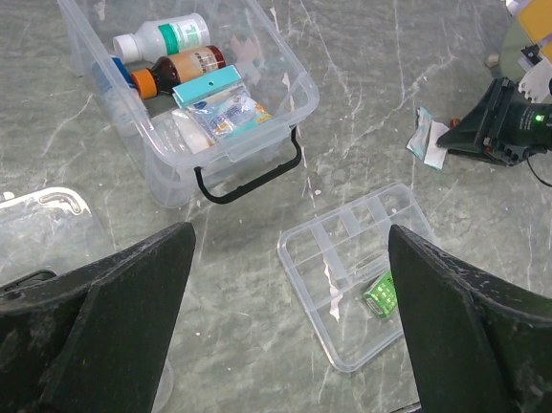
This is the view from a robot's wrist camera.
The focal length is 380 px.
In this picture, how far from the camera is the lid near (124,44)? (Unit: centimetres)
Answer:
Estimated at 39.1 cm.
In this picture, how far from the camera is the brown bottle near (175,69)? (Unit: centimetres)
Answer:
Estimated at 39.5 cm.
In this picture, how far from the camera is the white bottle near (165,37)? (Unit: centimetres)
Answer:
Estimated at 40.6 cm.
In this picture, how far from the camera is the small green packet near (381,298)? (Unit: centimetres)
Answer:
Estimated at 42.6 cm.
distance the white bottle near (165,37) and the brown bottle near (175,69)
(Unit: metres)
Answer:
It's about 0.042 m.
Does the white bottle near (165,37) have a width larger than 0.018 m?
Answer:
yep
